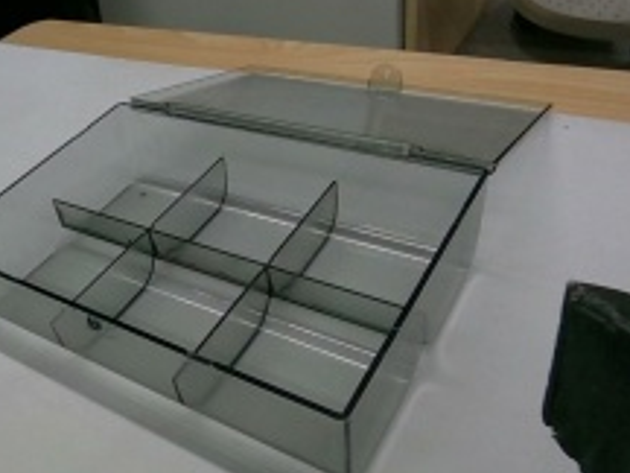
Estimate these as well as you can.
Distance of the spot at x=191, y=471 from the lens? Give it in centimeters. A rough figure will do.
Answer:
About 20 cm
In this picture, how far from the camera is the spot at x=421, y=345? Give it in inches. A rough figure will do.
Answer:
About 9 in
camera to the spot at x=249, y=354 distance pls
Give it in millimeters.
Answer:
About 238 mm
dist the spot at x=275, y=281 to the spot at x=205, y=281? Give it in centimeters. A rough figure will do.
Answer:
About 4 cm
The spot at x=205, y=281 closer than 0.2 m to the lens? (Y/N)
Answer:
N
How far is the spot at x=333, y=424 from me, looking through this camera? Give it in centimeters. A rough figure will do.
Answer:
About 17 cm
